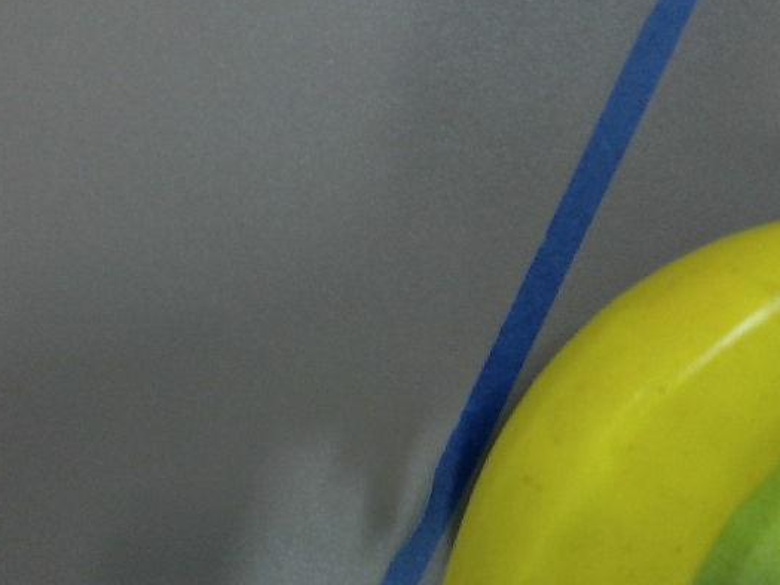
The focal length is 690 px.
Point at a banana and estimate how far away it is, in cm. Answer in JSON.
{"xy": [764, 339], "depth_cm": 11.2}
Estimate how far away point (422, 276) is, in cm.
18.5
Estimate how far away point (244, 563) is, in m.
0.197
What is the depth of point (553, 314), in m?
0.189
